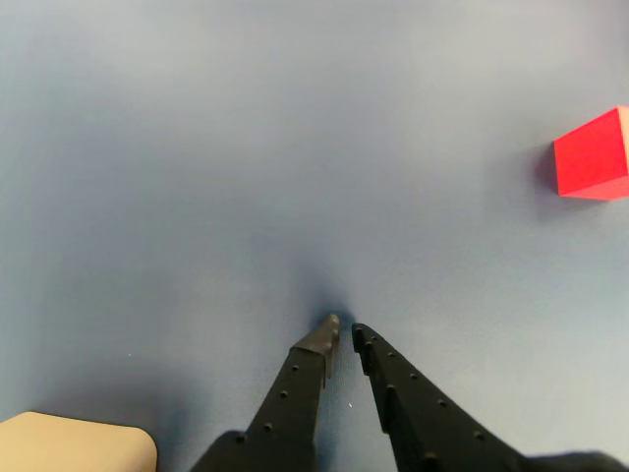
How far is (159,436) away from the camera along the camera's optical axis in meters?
0.124

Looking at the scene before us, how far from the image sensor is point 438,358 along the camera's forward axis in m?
0.123

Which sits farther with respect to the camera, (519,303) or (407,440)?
(519,303)

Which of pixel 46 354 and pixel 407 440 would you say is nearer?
pixel 407 440

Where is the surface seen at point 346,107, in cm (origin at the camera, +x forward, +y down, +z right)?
(12.7, -6.7, 2.0)

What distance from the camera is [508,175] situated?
0.125m

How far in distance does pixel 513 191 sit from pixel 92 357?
234 mm

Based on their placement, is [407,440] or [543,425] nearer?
[407,440]

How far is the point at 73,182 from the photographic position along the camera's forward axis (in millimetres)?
127

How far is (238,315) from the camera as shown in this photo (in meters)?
0.124

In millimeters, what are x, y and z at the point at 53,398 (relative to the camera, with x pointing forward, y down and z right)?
(124, 86, -134)

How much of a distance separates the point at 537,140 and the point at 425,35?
0.081 metres

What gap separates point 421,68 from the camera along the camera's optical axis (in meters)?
0.129

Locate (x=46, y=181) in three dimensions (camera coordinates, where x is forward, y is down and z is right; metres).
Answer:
(0.128, -0.029, -0.140)

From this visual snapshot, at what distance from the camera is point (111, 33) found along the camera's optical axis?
131mm

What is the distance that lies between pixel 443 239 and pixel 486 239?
22mm

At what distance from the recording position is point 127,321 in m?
0.124

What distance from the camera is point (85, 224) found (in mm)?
126

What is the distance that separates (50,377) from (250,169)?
0.496 ft

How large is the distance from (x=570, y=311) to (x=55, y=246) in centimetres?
27.0

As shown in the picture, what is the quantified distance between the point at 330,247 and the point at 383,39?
116 millimetres
